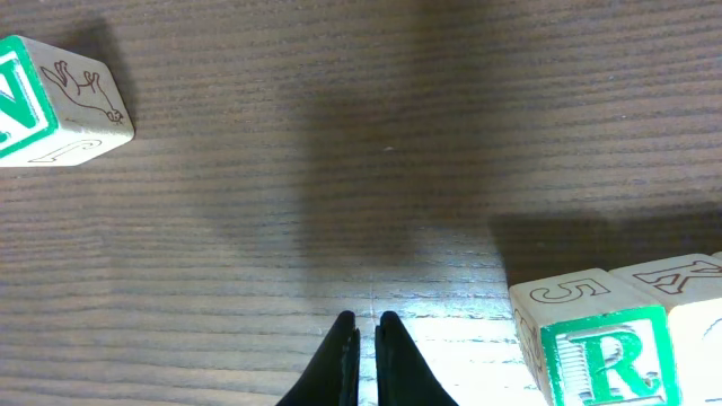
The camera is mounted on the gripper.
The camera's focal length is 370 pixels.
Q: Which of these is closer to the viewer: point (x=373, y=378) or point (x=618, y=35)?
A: Point (x=618, y=35)
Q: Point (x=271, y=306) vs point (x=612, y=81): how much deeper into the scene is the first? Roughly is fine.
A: 2 centimeters
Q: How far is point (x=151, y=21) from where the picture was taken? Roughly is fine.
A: 12 centimeters
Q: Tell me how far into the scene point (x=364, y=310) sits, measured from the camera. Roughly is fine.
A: 13 centimeters
